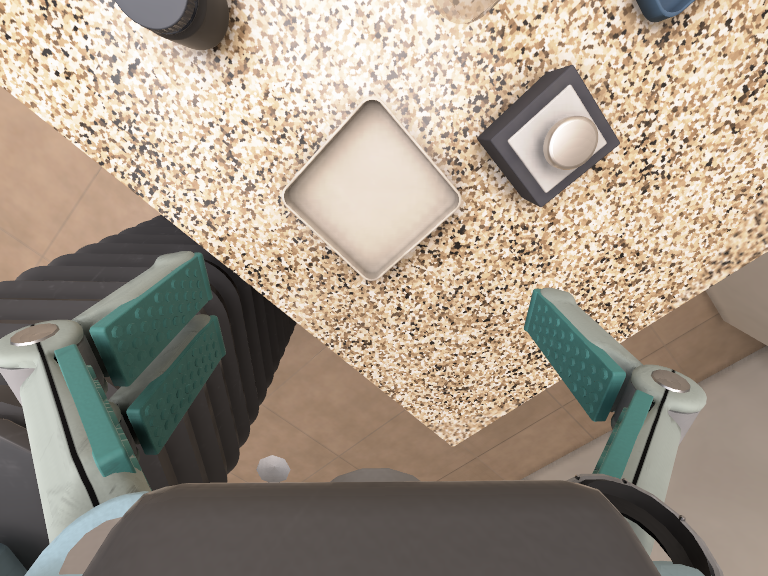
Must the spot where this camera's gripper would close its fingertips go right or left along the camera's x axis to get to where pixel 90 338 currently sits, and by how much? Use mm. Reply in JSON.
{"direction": "left", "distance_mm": 68}

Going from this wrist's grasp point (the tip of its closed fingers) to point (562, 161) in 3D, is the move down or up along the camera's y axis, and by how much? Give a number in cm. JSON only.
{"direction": "up", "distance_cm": 11.9}

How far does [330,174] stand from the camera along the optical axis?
15.30 inches

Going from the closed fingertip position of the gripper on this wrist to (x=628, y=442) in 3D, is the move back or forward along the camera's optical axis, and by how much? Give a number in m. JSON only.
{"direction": "back", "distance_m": 0.063}

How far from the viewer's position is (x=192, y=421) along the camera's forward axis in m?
0.439

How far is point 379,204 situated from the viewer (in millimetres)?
404

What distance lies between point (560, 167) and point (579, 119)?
1.54 inches

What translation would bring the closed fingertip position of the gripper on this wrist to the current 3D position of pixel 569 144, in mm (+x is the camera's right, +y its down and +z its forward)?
(165, -132, 164)

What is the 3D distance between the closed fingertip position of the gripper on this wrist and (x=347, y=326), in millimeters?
354

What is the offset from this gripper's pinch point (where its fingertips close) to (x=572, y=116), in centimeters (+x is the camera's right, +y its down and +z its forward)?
(16.4, -15.3, 15.8)

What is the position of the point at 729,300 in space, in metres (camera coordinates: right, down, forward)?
(1.374, 0.050, 1.359)

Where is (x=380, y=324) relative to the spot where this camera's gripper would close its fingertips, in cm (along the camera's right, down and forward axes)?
(-0.1, 4.4, 34.7)

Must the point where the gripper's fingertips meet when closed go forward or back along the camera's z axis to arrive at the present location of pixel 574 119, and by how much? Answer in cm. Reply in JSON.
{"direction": "forward", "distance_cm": 15.6}

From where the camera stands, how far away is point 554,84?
0.307 meters

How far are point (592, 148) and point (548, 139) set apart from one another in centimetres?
3.9

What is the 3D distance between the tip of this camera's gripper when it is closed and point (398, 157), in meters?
0.293

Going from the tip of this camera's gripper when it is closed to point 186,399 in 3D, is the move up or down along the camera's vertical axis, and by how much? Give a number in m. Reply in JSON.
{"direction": "down", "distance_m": 0.029}

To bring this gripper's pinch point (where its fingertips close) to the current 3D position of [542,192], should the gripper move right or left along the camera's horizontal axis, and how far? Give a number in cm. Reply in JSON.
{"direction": "right", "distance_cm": 16.5}

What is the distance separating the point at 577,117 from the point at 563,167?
0.132 feet

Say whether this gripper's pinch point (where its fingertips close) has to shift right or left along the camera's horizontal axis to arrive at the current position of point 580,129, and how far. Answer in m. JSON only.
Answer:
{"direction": "right", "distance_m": 0.172}
